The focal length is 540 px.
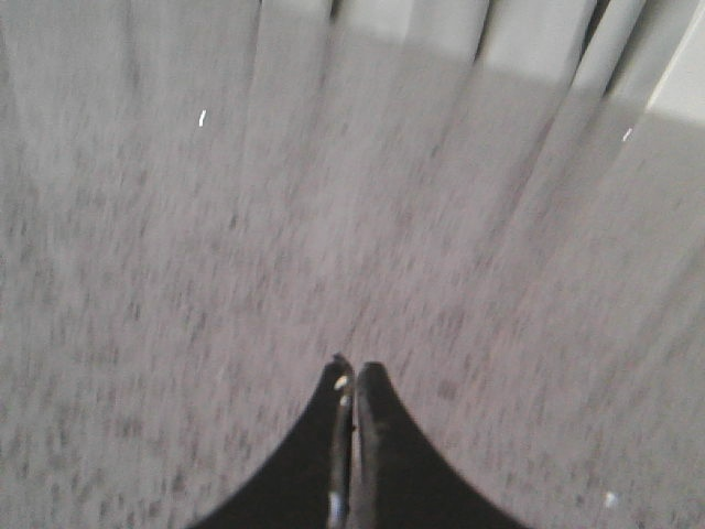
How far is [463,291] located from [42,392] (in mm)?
160

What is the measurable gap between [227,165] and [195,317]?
0.110 m

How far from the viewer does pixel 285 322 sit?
19.5cm

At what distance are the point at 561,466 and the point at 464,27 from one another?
1.678 feet

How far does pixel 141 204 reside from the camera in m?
0.231

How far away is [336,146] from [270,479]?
0.269 metres

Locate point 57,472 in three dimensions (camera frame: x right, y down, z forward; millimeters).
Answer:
(-74, 54, 135)

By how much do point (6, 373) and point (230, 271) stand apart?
8.0 centimetres

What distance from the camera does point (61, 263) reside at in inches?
7.57

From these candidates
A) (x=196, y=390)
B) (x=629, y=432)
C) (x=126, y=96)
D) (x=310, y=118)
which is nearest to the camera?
(x=196, y=390)

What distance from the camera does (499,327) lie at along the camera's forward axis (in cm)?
22.1

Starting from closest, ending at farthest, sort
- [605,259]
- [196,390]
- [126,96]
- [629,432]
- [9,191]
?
[196,390] < [629,432] < [9,191] < [605,259] < [126,96]

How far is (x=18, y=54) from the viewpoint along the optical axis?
1.065ft

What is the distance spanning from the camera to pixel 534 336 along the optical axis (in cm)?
22.2

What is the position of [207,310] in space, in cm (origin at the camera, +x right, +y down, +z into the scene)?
(-5.3, 2.0, 19.0)

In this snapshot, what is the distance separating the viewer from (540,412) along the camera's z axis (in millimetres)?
189

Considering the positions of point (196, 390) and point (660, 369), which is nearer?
point (196, 390)

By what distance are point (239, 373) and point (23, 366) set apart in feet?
0.199

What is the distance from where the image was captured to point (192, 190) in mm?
248

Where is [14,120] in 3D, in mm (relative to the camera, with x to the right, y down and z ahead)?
(-163, -63, 260)

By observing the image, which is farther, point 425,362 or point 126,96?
point 126,96

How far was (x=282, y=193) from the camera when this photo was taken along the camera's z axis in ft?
0.871
